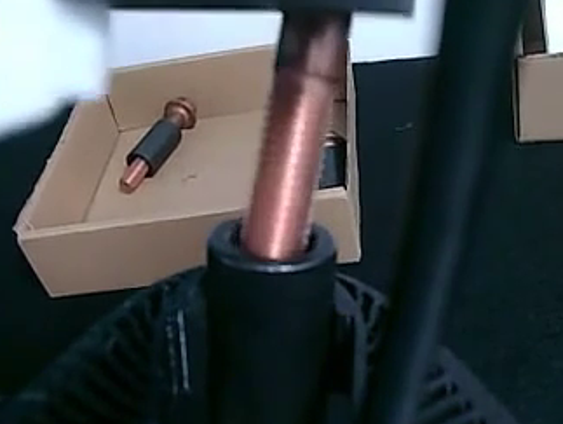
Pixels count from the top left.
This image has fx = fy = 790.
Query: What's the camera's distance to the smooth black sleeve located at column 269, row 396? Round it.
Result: Depth: 11 cm.
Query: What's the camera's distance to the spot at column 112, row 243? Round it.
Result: Depth: 33 cm.
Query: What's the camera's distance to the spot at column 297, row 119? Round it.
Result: Depth: 10 cm.
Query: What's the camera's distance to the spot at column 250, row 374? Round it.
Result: Depth: 11 cm.
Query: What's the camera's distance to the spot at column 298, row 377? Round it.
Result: Depth: 11 cm.
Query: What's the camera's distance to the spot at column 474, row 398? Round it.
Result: Depth: 9 cm.
